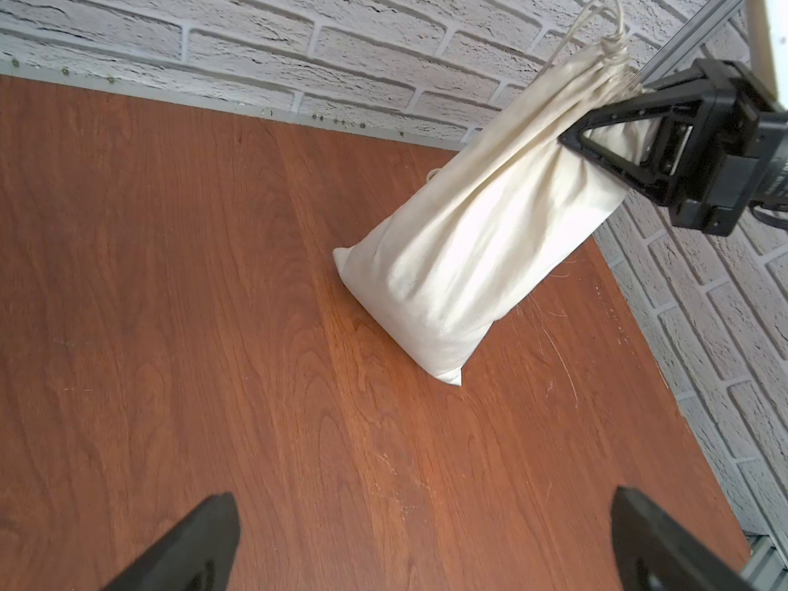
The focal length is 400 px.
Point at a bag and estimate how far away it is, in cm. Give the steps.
Pixel: (444, 267)
Edge pixels: (475, 136), (579, 243)
Span in the image = √((579 − 475)² + (243 − 136)²) = 149 px
True span ≈ 10.3 cm
Depth = focal length × true span ÷ span in the image = 400 × 10.3 ÷ 149 = 27.7 cm
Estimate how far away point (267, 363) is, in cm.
37.1
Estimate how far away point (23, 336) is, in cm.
29.4
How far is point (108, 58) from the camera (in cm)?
42.1
